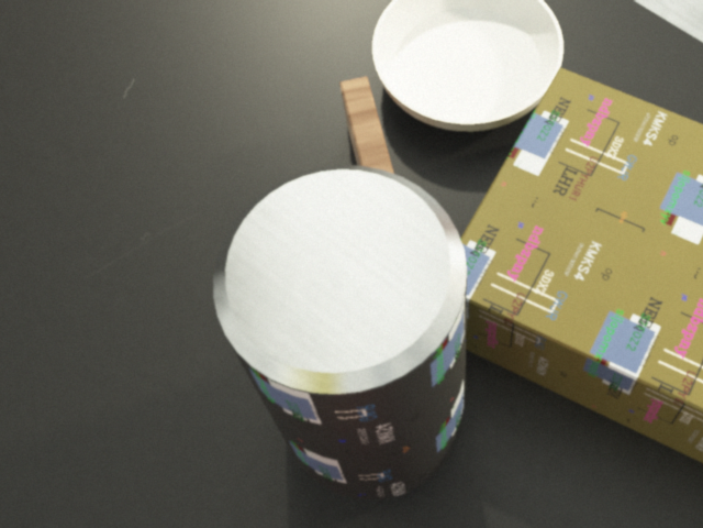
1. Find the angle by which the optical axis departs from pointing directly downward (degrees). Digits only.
27
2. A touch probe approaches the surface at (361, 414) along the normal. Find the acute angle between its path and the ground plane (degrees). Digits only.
0
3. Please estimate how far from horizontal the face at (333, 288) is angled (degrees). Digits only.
0
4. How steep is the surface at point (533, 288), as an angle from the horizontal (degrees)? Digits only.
0
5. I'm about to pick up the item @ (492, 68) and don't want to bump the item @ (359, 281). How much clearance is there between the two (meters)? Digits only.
0.086
